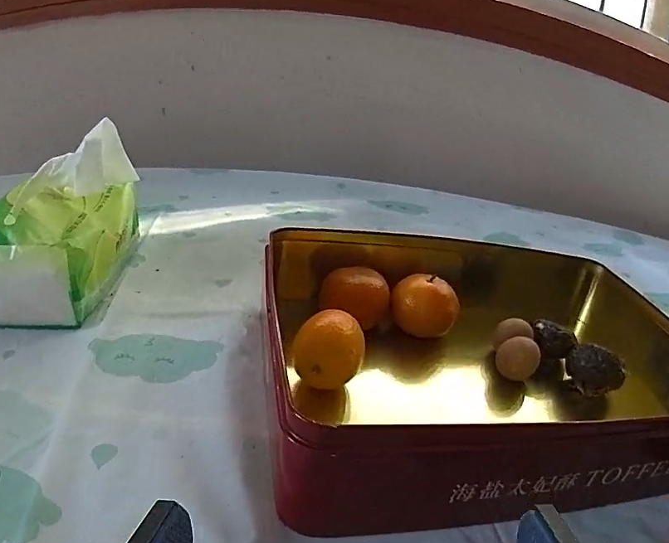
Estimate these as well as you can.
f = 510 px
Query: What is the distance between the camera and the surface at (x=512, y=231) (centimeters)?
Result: 54.4
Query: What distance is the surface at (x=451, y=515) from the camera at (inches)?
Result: 6.5
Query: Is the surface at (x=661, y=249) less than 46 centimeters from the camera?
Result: No
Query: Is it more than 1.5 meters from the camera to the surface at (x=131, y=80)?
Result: No
